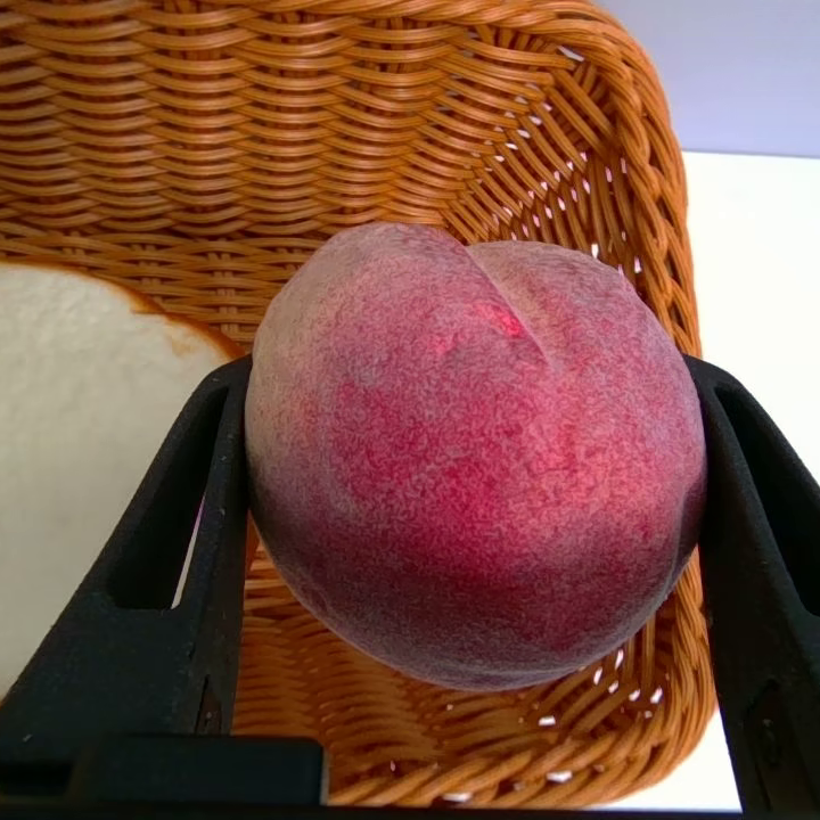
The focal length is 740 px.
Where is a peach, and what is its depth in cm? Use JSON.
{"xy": [474, 431], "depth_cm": 8.6}
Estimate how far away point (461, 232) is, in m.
0.242
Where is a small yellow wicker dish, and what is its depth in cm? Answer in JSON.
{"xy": [140, 140], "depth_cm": 19.9}
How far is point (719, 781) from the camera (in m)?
0.269
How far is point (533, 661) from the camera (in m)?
0.093
